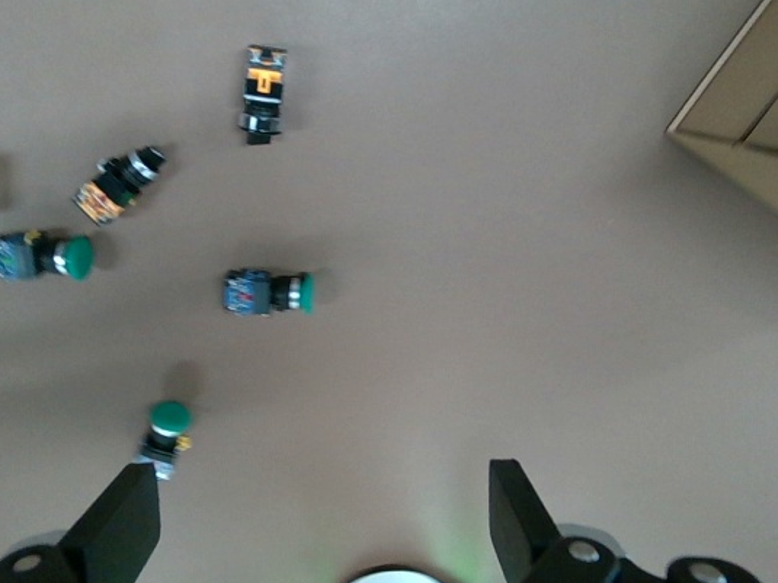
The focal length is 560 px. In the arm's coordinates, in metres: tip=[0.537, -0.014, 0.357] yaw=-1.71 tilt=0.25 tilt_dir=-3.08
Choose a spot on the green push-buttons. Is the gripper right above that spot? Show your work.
Green push-buttons: at (266, 295)
Spot straight below the gripper: (322, 189)
Gap right in the image ≈ -0.053 m
Gap up in the image ≈ -0.088 m
Image right, in the arm's axes = (cos(yaw), sin(yaw)) = (cos(-1.71), sin(-1.71)) = (-0.139, -0.990)
Image up, in the arm's axes = (-sin(yaw), cos(yaw)) = (0.990, -0.139)
Move = gap right * image right + gap up * image up = -0.053 * (-0.139, -0.990) + (-0.088) * (0.990, -0.139) = (-0.080, 0.065) m
Goal = tip + move = (0.537, -0.014) + (-0.080, 0.065) = (0.457, 0.051) m
Length of the move = sqrt((-0.080)^2 + 0.065^2) = 0.103 m
Lined up (within 0.02 m)? 0.103 >= 0.02, so no
